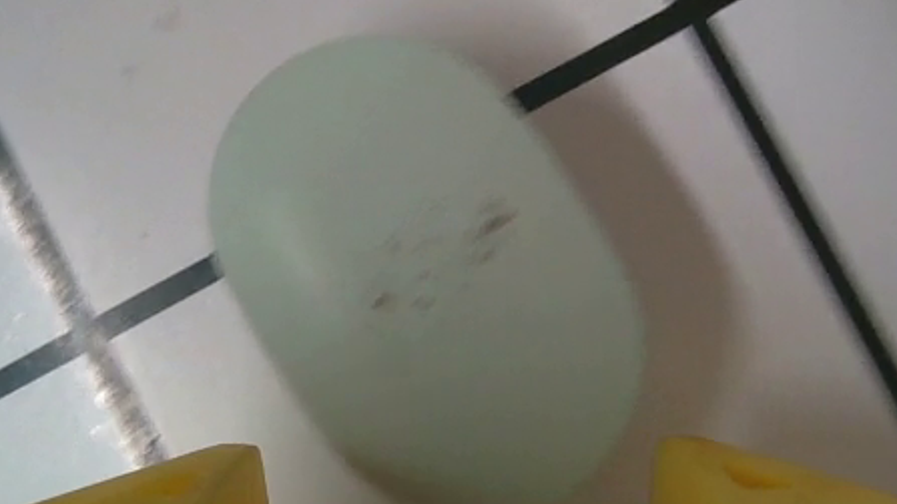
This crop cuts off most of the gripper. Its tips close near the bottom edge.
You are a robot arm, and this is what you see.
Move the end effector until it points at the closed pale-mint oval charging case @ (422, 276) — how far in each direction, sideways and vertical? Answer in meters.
0.004 metres to the left, 0.024 metres up
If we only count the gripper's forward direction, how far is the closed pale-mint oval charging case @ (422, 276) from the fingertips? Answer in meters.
~0.008 metres
